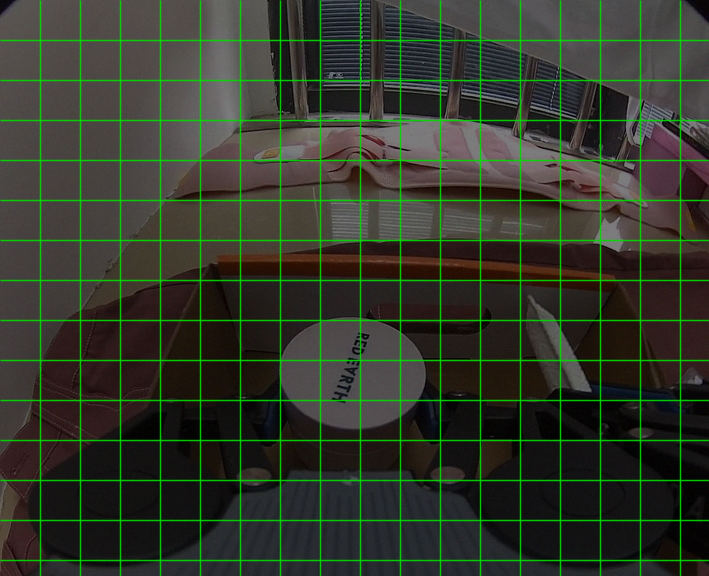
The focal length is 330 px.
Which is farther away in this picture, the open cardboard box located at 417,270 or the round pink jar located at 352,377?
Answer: The open cardboard box
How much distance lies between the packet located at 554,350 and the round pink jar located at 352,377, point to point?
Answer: 0.091 m
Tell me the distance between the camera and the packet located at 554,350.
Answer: 0.127 m
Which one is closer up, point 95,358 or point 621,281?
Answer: Point 95,358
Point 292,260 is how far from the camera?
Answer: 0.151 m
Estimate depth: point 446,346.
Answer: 0.190 m
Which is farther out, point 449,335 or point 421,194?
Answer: Point 421,194
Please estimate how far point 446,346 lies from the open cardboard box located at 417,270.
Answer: 0.062 m
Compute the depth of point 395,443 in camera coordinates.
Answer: 0.113 m
